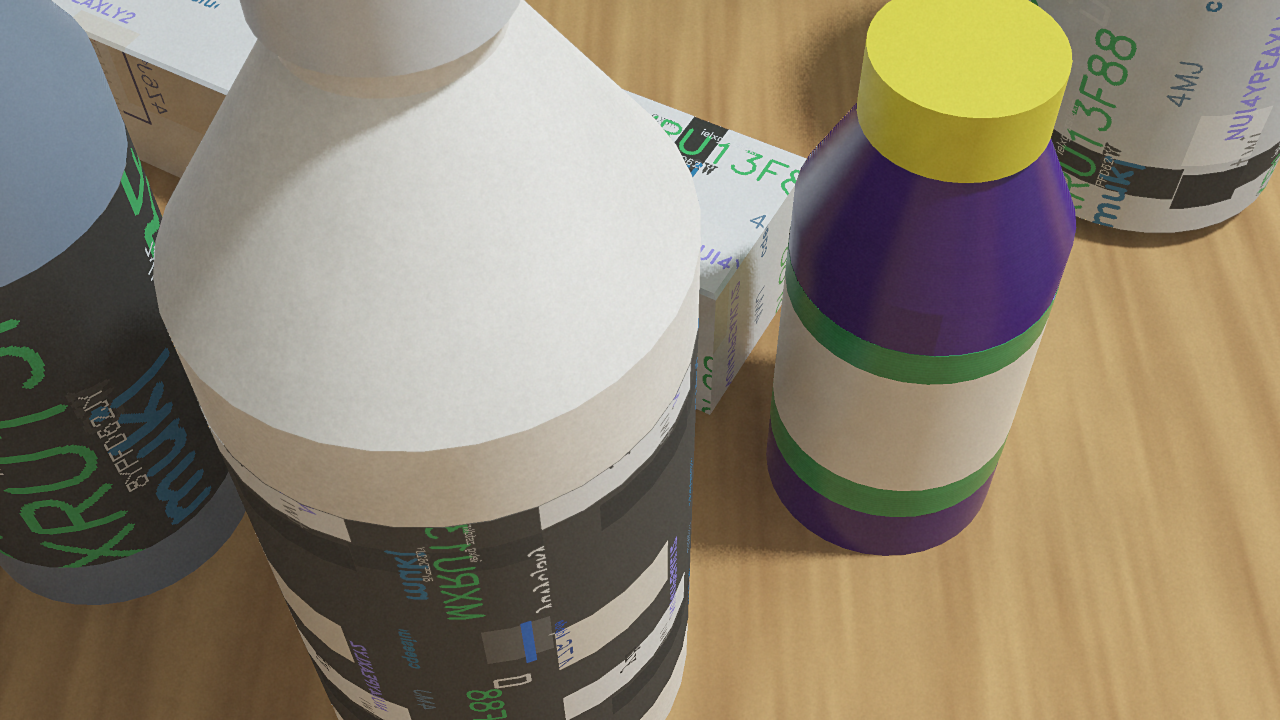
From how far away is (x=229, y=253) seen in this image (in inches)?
6.32

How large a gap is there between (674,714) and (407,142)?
5.84 inches

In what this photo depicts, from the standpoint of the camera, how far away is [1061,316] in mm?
320

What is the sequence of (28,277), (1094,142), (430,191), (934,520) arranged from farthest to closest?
(1094,142) > (934,520) > (28,277) > (430,191)

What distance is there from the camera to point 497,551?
180 mm

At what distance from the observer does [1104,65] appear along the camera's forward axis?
0.298 meters

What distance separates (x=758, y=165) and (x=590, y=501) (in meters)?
0.131

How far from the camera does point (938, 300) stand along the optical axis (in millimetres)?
222

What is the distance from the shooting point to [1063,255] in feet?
0.751

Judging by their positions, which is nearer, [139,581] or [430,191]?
[430,191]

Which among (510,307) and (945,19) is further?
(945,19)

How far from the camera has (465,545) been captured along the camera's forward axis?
0.178 metres

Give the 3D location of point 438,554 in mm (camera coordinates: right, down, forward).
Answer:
(-25, 24, 179)

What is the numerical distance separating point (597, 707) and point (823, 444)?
0.066m

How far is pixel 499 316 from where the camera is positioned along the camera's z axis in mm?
157

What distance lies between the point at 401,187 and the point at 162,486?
0.438ft

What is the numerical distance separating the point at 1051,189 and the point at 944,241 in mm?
20

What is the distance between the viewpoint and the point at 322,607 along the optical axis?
20.2cm

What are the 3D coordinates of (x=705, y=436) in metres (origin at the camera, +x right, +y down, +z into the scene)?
(0.014, 0.016, 0.302)

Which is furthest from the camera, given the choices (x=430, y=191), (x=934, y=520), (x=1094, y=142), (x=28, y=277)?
(x=1094, y=142)

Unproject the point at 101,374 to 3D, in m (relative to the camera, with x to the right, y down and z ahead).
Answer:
(-0.088, 0.002, 0.233)

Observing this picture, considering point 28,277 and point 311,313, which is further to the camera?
point 28,277

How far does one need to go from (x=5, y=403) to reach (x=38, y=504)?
0.097 ft
